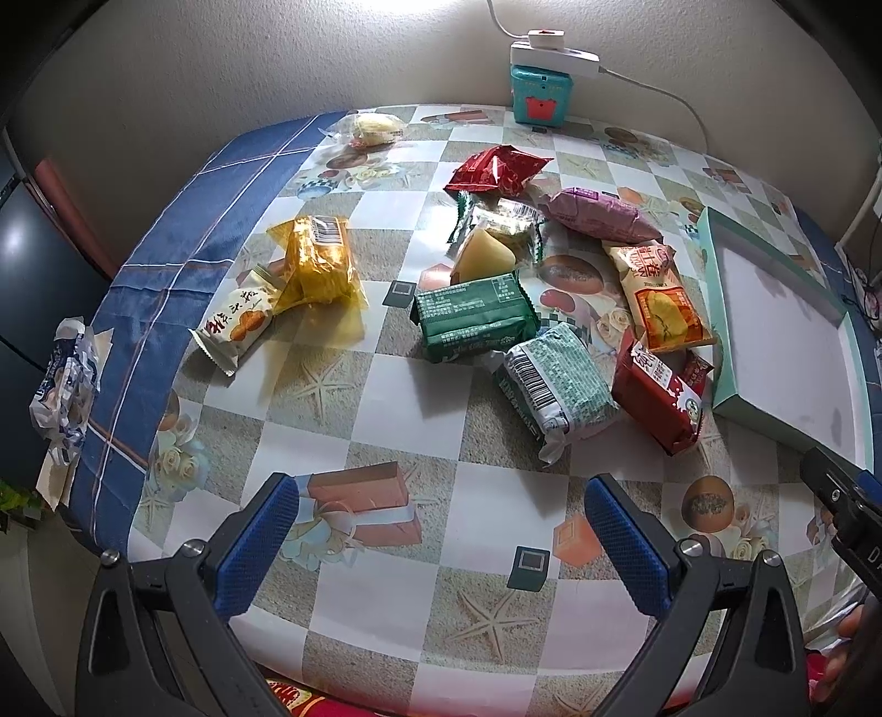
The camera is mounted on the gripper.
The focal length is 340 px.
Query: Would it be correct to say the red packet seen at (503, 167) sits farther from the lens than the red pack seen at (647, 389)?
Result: yes
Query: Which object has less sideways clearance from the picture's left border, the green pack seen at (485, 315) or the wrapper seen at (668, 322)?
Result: the green pack
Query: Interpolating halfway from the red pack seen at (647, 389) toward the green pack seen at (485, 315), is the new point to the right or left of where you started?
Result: left
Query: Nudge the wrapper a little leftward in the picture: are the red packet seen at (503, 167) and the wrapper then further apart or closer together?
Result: closer together
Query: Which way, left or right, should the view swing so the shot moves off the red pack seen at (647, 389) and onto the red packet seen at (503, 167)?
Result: left
